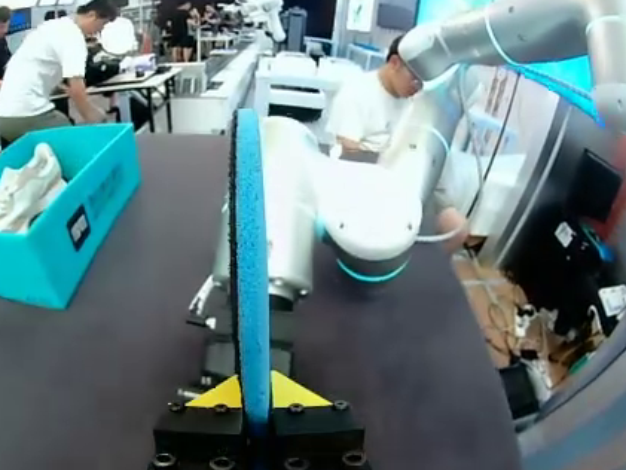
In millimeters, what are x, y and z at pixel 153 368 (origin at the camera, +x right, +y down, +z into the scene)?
(-183, 157, 311)

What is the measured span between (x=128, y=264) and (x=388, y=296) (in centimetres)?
41.1

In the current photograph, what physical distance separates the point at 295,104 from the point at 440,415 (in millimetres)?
3094

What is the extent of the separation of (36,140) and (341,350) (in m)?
0.772

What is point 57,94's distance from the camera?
1.351 meters

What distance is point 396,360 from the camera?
389 mm

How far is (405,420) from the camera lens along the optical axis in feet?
1.055

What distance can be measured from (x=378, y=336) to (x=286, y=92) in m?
2.966

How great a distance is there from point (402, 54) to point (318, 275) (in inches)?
16.91

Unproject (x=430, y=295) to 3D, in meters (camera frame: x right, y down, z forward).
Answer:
(0.200, 0.097, 0.499)

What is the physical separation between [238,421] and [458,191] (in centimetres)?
211.0

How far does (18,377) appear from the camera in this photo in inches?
9.10

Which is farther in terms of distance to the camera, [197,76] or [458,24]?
[197,76]

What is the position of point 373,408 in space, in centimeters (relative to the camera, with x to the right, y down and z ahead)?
(8.0, 20.3, 33.1)

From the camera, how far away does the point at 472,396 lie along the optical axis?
0.357 metres

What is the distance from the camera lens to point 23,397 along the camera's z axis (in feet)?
0.705

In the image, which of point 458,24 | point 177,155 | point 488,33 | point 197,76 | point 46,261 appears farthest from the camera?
point 197,76

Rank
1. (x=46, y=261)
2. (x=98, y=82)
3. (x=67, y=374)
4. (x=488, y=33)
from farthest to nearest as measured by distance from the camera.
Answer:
(x=98, y=82)
(x=488, y=33)
(x=46, y=261)
(x=67, y=374)

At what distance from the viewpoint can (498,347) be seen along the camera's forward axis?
1.378 m

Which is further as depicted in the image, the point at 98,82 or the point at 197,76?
the point at 197,76

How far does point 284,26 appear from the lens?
9.108ft

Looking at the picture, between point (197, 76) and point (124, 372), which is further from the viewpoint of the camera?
point (197, 76)

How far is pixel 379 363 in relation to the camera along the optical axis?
38.1cm
